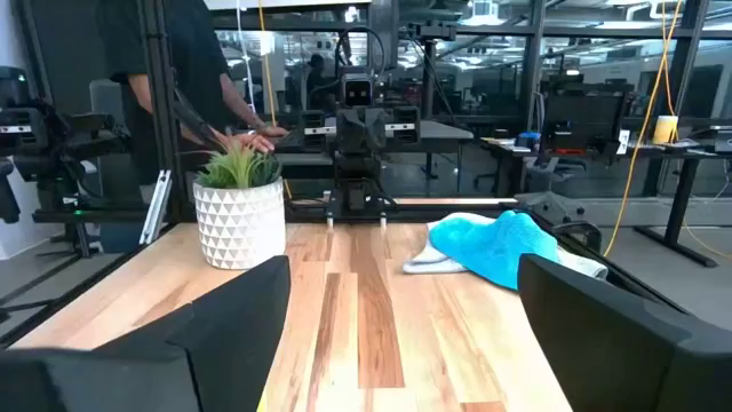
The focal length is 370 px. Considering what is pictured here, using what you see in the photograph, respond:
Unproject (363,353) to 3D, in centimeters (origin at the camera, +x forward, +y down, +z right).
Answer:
(37.4, 14.7, -0.9)

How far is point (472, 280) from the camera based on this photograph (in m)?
0.522

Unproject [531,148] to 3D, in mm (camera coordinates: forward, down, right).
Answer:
(2339, -376, 1008)

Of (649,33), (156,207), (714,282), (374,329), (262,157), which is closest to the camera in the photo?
(374,329)

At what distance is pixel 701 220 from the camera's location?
3316mm

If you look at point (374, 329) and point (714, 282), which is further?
point (714, 282)

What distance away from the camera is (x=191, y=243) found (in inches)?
24.89

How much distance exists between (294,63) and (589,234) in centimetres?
276.5

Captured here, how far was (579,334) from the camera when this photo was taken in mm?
79

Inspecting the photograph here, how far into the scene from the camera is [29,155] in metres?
0.657

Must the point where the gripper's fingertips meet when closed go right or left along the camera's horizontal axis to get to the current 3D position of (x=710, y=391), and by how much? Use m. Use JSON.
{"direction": "right", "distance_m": 0.038}

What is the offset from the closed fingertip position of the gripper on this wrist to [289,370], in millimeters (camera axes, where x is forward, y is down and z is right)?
(241, 135, -88)

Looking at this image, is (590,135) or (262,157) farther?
(590,135)

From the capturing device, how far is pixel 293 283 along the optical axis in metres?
0.509

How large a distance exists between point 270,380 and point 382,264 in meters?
0.264

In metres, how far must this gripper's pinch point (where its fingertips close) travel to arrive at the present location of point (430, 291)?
0.401

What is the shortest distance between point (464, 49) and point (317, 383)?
3386 millimetres

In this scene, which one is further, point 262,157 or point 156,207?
point 156,207

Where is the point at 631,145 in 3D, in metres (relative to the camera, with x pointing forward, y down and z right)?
(2.199, -0.369, 1.554)

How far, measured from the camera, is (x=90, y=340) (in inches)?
15.15

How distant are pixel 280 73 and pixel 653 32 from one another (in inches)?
127.02

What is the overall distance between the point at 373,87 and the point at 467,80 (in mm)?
3000

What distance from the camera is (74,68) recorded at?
231.2cm

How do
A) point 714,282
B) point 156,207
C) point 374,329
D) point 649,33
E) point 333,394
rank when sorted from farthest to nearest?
point 649,33 > point 714,282 > point 156,207 > point 374,329 > point 333,394

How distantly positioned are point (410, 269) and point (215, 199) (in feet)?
0.949

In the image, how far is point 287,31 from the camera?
2859 millimetres

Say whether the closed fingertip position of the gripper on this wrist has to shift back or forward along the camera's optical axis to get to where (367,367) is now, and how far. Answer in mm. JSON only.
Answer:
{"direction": "forward", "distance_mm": 246}
